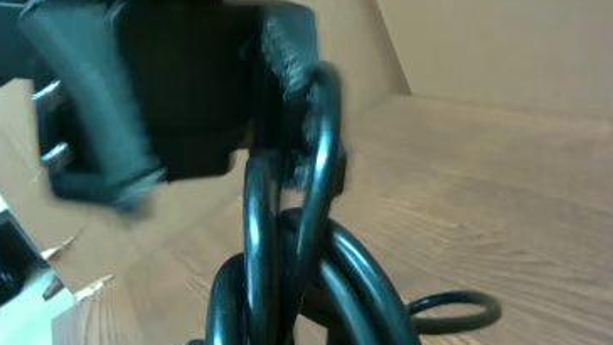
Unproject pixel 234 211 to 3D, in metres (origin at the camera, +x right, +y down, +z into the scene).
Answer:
(-0.132, 0.070, 0.988)

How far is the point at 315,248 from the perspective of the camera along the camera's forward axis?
0.346 feet

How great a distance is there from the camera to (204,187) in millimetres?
1022

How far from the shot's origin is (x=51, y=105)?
6.79 inches

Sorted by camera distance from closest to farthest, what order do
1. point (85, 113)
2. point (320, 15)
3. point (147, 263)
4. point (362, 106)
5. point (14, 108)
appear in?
1. point (85, 113)
2. point (14, 108)
3. point (147, 263)
4. point (320, 15)
5. point (362, 106)

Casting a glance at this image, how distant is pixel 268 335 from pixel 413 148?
0.845 meters

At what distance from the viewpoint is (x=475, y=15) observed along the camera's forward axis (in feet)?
2.773

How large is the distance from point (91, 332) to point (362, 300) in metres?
0.839

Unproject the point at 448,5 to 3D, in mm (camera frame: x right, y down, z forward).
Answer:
(222, -263, 884)

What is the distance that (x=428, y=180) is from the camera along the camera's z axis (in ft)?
2.626

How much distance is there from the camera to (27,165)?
0.875 m

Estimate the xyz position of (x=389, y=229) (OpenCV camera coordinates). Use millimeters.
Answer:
(108, 76, 734)

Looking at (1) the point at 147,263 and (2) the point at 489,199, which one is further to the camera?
(1) the point at 147,263

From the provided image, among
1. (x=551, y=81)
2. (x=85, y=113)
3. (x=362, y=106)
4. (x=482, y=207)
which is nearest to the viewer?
(x=85, y=113)

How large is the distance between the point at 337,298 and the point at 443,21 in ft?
2.884

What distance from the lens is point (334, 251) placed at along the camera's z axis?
0.348ft

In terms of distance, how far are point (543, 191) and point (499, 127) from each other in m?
0.202

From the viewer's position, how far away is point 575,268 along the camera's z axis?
548 mm

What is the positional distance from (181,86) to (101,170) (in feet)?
0.138

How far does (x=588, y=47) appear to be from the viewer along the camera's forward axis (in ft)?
2.327

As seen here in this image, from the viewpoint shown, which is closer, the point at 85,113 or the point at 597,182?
the point at 85,113

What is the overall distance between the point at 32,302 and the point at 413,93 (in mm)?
2842

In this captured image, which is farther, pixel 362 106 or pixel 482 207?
pixel 362 106
